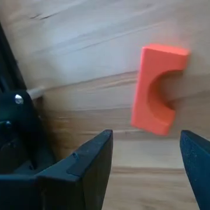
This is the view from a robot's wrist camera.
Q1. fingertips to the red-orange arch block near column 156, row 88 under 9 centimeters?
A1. Yes

